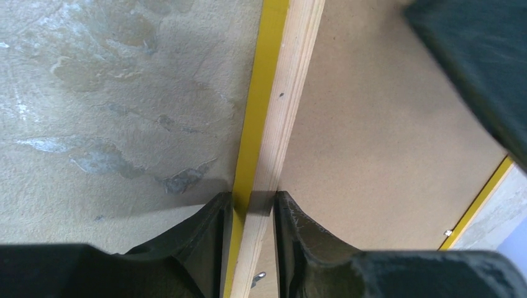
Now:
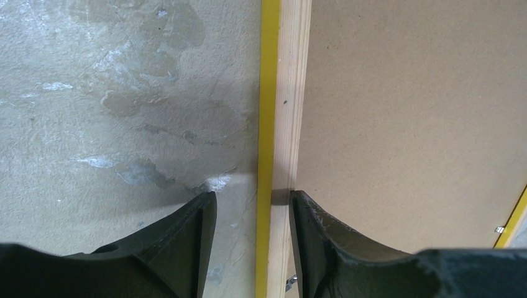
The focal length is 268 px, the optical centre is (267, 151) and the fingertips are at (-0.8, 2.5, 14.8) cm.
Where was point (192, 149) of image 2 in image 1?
[167, 136]
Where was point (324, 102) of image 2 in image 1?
[320, 99]
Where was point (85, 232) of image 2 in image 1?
[27, 226]
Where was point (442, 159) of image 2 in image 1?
[417, 167]
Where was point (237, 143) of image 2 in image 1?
[219, 133]
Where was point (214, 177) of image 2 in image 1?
[191, 169]
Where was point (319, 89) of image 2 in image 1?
[317, 83]
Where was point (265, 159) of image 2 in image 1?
[246, 152]
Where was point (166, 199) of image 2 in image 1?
[133, 191]
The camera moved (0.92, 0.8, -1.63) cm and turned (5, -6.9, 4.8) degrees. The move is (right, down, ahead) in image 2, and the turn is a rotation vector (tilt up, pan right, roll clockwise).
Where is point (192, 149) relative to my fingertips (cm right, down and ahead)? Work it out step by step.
Same point in image 1: (167, 136)
Lens distortion: small
Corrected for the turn = (167, 136) rotated by (-5, 6.9, -4.8) degrees = (202, 166)
Parallax in y = 166 - 149 = 17 px
Pixels from centre = 166 - 151 = 15 px
Depth = (focal length × move down - pixels from centre × move ahead) / parallax = (268 × 0.8 - 15 × (-1.63)) / 17 = (214.4 - (-24.45)) / 17 = 238.85 / 17 = 14.0 cm
Right of the camera = (x - centre x) × depth / focal length = (192 - 267) × 14.0 / 268 = -3.9 cm
Down from the camera = (y - centre y) × depth / focal length = (149 - 151) × 14.0 / 268 = -0.1 cm
Offset = (right, down, depth) - fingertips = (-3.9, -0.1, 14.0) - (-0.8, 2.5, 14.8) = (-3.1, -2.6, -0.8) cm
Would the fingertips close on that exact spot? no
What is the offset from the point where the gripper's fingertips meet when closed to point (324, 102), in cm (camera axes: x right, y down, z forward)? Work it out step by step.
Same point in image 1: (320, 99)
Lens distortion: small
Corrected for the turn = (320, 99) rotated by (-5, 6.9, -4.8) degrees = (350, 116)
Parallax in x = 350 - 324 = 26 px
Pixels from centre = 350 - 267 = 83 px
Depth = (focal length × move right - pixels from centre × move ahead) / parallax = (268 × 0.92 - 83 × (-1.63)) / 26 = (246.56 - (-135.29)) / 26 = 381.85 / 26 = 14.7 cm
Right of the camera = (x - centre x) × depth / focal length = (324 - 267) × 14.7 / 268 = 3.1 cm
Down from the camera = (y - centre y) × depth / focal length = (102 - 151) × 14.7 / 268 = -2.7 cm
Offset = (right, down, depth) - fingertips = (3.1, -2.7, 14.7) - (-0.8, 2.5, 14.8) = (3.9, -5.2, -0.1) cm
Would the fingertips close on that exact spot? no
